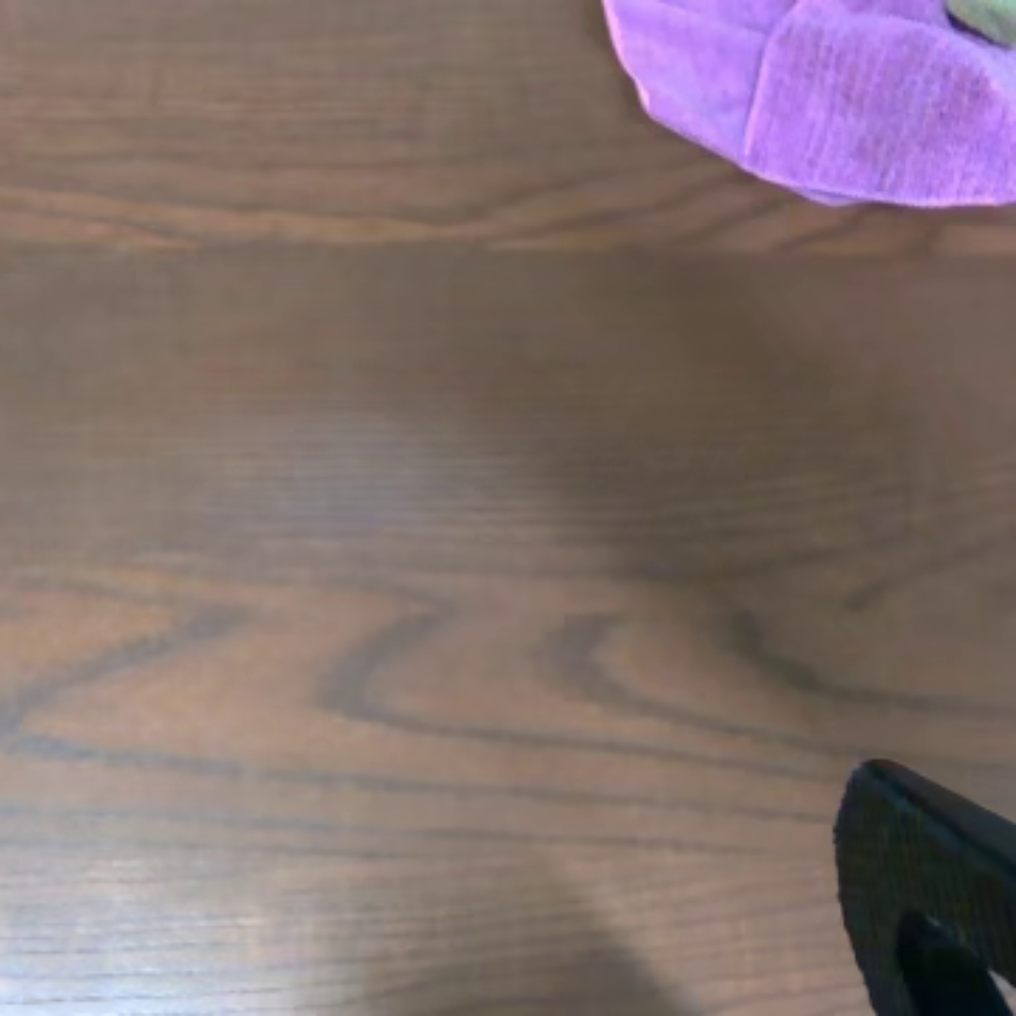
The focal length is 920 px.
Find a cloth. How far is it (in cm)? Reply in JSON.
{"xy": [839, 94], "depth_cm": 42.6}
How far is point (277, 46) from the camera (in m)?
0.484
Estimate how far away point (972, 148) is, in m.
0.387
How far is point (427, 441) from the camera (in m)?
0.412
